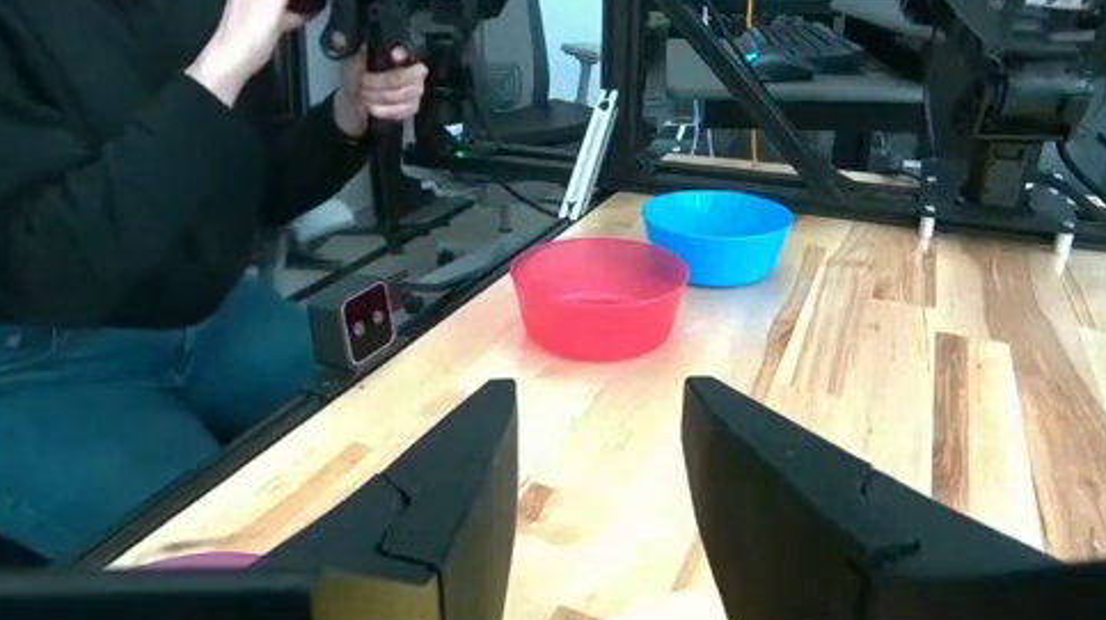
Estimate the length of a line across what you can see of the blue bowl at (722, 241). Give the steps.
True size ≈ 10.3 cm
Edge pixels: (649, 239), (786, 239)
Size in the image = 786 - 649 = 137 px
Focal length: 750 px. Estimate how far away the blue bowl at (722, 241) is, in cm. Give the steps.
Depth = focal length · true size / size in the image = 750 · 10.3 / 137 = 56.4 cm
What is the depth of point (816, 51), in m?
1.173
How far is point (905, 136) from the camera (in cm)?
106.1
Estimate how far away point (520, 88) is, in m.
2.705
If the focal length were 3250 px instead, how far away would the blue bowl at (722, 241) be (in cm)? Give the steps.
Depth = focal length · true size / size in the image = 3250 · 10.3 / 137 = 244.3 cm
